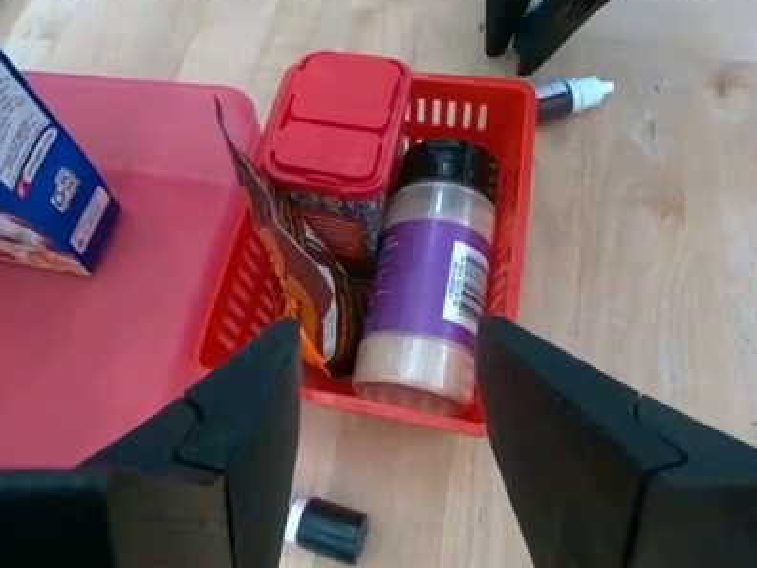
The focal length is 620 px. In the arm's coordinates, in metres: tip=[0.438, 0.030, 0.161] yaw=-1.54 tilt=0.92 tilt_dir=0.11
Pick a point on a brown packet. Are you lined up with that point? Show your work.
Brown packet: at (324, 299)
Where the gripper would land if lowered straight down: (396, 498)
Error right in the picture ≈ -0.019 m
Error up in the picture ≈ 0.041 m
Picture right, in the arm's axes = (cos(yaw), sin(yaw)) = (cos(-1.54), sin(-1.54)) = (0.031, -1.000)
Picture up, in the arm's axes = (-sin(yaw), cos(yaw)) = (1.000, 0.031)
Move = error right · picture right + error up · picture up = -0.019 · (0.031, -1.000) + 0.041 · (1.000, 0.031) = (0.040, 0.020) m
Goal = tip + move = (0.438, 0.030) + (0.040, 0.020) = (0.478, 0.050) m
Distance to move = √(0.040² + 0.020²) = 0.045 m
Lined up (within 0.02 m)? 0.045 ≥ 0.02, so no
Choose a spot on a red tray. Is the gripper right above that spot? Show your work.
Red tray: at (56, 354)
Where the gripper would land if lowered straight down: (396, 498)
Error right in the picture ≈ -0.159 m
Error up in the picture ≈ 0.067 m
Picture right, in the arm's axes = (cos(yaw), sin(yaw)) = (cos(-1.54), sin(-1.54)) = (0.031, -1.000)
Picture up, in the arm's axes = (-sin(yaw), cos(yaw)) = (1.000, 0.031)
Move = error right · picture right + error up · picture up = -0.159 · (0.031, -1.000) + 0.067 · (1.000, 0.031) = (0.062, 0.161) m
Goal = tip + move = (0.438, 0.030) + (0.062, 0.161) = (0.500, 0.191) m
Distance to move = √(0.062² + 0.161²) = 0.173 m
Lined up (within 0.02 m)? 0.173 ≥ 0.02, so no
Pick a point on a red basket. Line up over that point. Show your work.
Red basket: at (476, 109)
Where the gripper would land if lowered straight down: (396, 498)
Error right in the picture ≈ 0.046 m
Error up in the picture ≈ 0.153 m
Picture right, in the arm's axes = (cos(yaw), sin(yaw)) = (cos(-1.54), sin(-1.54)) = (0.031, -1.000)
Picture up, in the arm's axes = (-sin(yaw), cos(yaw)) = (1.000, 0.031)
Move = error right · picture right + error up · picture up = 0.046 · (0.031, -1.000) + 0.153 · (1.000, 0.031) = (0.154, -0.041) m
Goal = tip + move = (0.438, 0.030) + (0.154, -0.041) = (0.592, -0.011) m
Distance to move = √(0.154² + (-0.041)²) = 0.159 m
Lined up before moving (within 0.02 m)? 0.159 ≥ 0.02, so no
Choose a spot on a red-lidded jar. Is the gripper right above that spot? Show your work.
Red-lidded jar: at (331, 140)
Where the gripper would land if lowered straight down: (396, 498)
Error right in the picture ≈ -0.017 m
Error up in the picture ≈ 0.110 m
Picture right, in the arm's axes = (cos(yaw), sin(yaw)) = (cos(-1.54), sin(-1.54)) = (0.031, -1.000)
Picture up, in the arm's axes = (-sin(yaw), cos(yaw)) = (1.000, 0.031)
Move = error right · picture right + error up · picture up = -0.017 · (0.031, -1.000) + 0.110 · (1.000, 0.031) = (0.109, 0.020) m
Goal = tip + move = (0.438, 0.030) + (0.109, 0.020) = (0.547, 0.050) m
Distance to move = √(0.109² + 0.020²) = 0.111 m
Lined up (within 0.02 m)? 0.111 ≥ 0.02, so no
